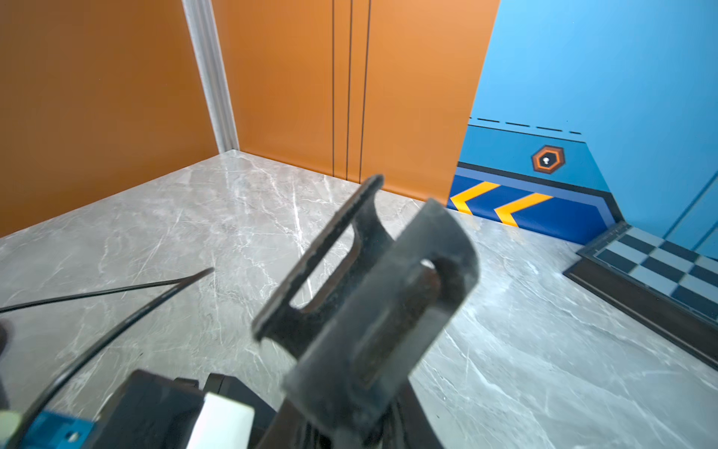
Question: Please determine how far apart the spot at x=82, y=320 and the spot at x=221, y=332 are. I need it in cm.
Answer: approximately 15.4 cm

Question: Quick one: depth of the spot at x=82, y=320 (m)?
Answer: approximately 0.275 m

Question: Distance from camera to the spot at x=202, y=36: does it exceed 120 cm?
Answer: no

